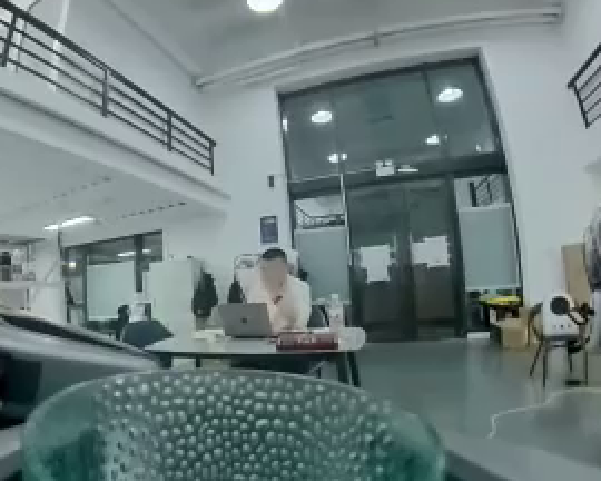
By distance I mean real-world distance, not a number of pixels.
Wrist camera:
Please estimate how far pixel (301, 114) lies from pixel (292, 352). Answer: 515 cm.
Depth estimate for pixel (301, 114), please. Answer: 578 cm.
Depth-wise, pixel (292, 352) or pixel (83, 30): which comes first? Answer: Pixel (292, 352).
Going by depth from the camera, is pixel (417, 128) the nearer one relative to pixel (123, 67)? Return a boolean. Answer: False
Given pixel (337, 312) and pixel (56, 114), return the one farther from the camera. Answer: Pixel (56, 114).
